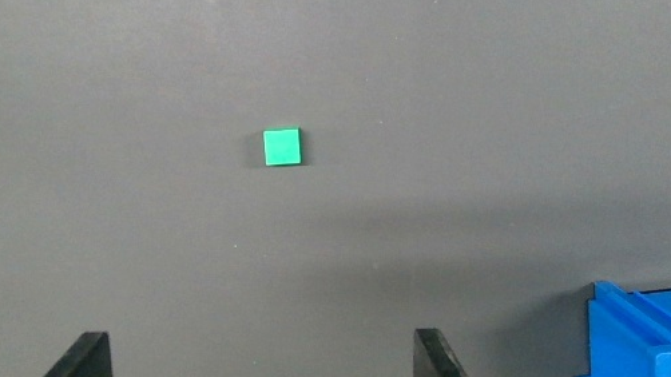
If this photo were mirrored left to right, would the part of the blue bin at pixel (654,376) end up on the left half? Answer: yes
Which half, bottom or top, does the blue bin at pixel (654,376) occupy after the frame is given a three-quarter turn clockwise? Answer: top
